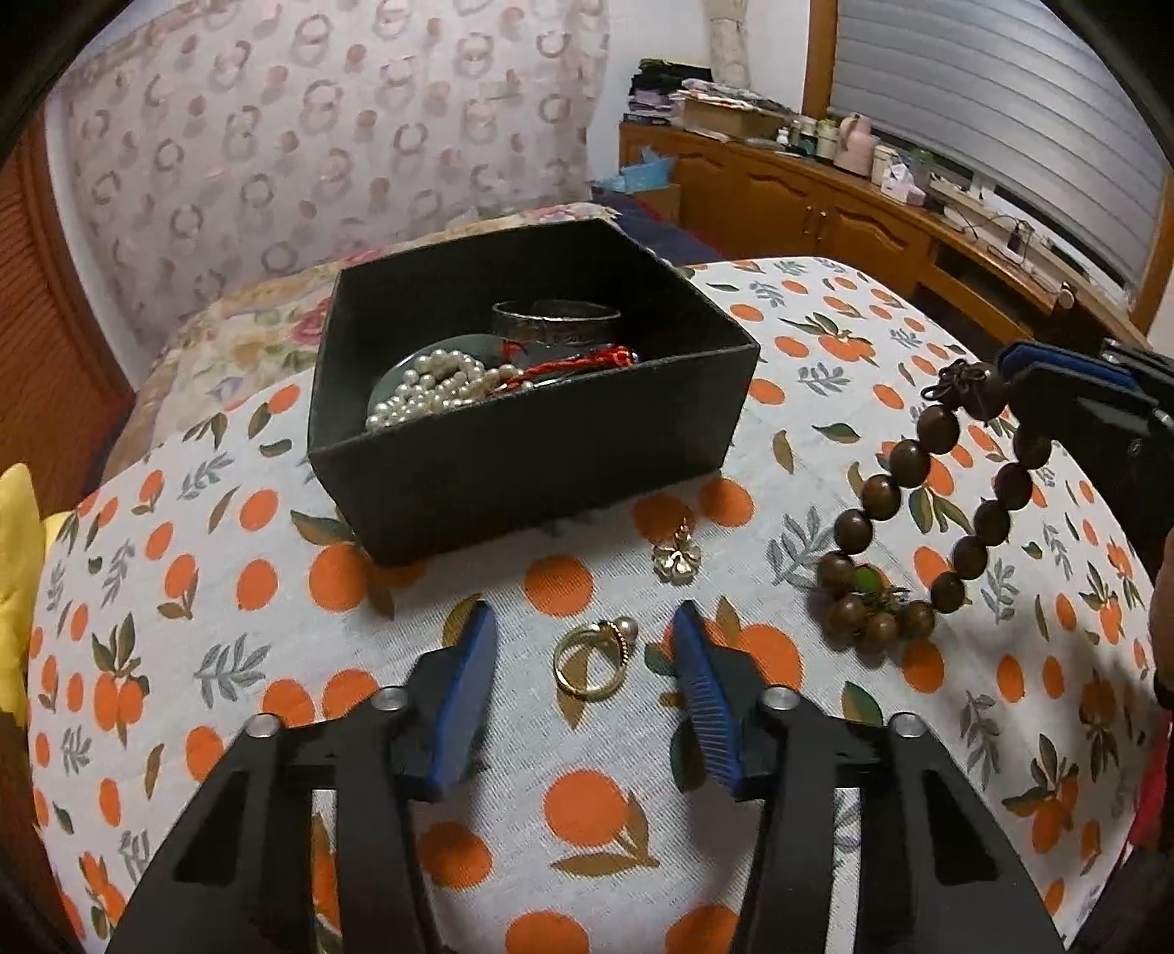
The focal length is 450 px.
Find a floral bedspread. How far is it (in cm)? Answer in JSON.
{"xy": [258, 336], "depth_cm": 76.5}
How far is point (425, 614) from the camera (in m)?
0.130
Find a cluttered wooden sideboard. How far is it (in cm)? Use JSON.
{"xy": [752, 203], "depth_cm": 126.7}
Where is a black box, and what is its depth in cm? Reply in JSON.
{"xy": [417, 488], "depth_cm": 11.5}
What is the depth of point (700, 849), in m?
0.089
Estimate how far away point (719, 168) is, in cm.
130.0
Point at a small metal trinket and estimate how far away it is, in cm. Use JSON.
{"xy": [674, 561], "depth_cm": 14.0}
